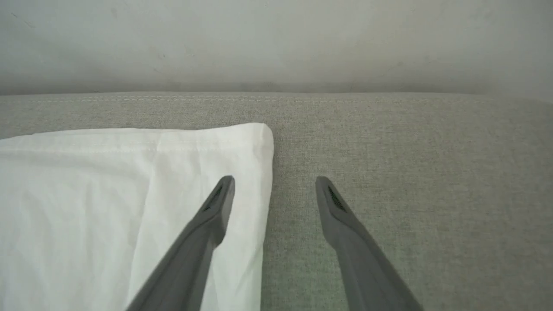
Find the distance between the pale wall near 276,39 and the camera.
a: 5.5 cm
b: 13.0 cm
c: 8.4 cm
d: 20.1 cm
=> d: 20.1 cm
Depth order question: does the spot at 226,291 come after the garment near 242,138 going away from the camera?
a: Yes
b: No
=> b: No
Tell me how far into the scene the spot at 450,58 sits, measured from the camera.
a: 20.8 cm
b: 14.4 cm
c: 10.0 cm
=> a: 20.8 cm
